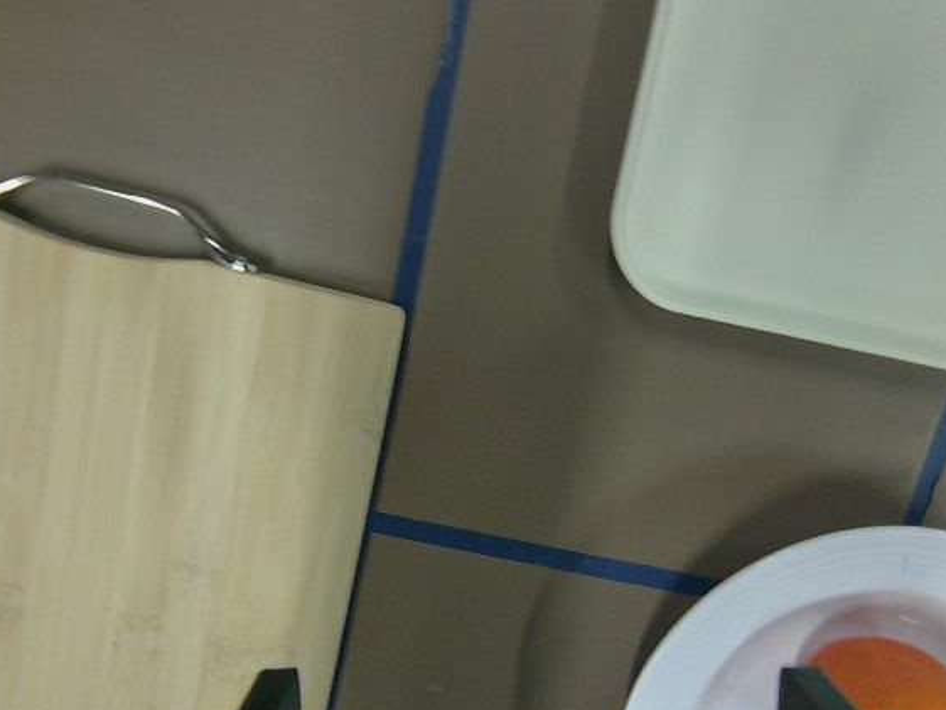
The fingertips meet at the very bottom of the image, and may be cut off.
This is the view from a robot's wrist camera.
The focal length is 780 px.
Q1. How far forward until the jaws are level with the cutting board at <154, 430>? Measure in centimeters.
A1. 16.1 cm

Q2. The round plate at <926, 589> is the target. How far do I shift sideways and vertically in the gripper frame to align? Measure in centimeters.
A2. Right: 17.4 cm and down: 3.6 cm

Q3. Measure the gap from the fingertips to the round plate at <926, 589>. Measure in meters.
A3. 0.239 m

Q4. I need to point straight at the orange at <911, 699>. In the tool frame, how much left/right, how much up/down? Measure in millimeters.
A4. Right: 155 mm and down: 70 mm

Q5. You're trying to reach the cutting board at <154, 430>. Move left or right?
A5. Left

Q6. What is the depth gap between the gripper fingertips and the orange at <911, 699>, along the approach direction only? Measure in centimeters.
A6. 13.3 cm

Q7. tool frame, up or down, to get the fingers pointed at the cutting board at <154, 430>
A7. Up

